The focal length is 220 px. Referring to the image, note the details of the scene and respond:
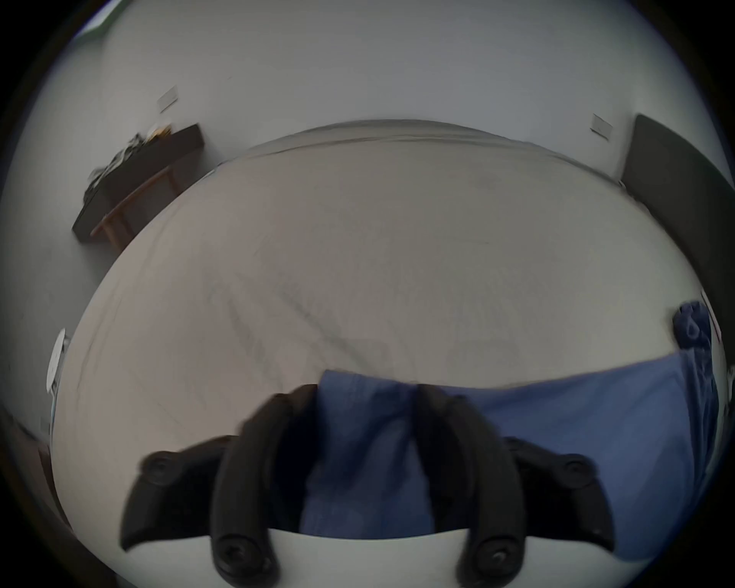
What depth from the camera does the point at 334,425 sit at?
0.313 ft

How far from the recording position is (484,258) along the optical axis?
0.162 meters

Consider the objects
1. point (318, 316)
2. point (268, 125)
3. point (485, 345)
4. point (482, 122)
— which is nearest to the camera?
point (485, 345)

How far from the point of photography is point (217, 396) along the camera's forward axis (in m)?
0.103

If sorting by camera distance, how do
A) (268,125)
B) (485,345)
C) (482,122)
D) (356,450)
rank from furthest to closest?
(268,125), (482,122), (485,345), (356,450)

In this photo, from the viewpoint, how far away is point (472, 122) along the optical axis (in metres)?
0.636

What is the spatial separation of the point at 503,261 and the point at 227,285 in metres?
0.237

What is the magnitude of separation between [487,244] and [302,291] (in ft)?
0.536

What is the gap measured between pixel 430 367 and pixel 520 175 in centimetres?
43.2

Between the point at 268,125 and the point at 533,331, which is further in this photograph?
the point at 268,125

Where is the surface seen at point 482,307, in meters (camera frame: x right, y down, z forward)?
(0.075, 0.009, 0.132)

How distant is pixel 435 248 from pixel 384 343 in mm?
96

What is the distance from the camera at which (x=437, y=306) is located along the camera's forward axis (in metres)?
0.136

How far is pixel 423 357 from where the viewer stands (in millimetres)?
114

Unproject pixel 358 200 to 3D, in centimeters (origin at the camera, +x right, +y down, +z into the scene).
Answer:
(-1.2, -11.2, 24.1)

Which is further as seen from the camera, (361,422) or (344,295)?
(344,295)

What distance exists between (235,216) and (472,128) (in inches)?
36.70

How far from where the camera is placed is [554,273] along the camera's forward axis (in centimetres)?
14.7

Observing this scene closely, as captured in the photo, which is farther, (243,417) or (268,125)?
(268,125)

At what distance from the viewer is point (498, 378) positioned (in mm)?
101

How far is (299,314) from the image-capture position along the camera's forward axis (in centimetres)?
13.9

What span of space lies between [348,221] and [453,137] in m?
0.560

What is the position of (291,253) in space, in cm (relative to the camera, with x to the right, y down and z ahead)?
(-6.8, -3.7, 18.3)
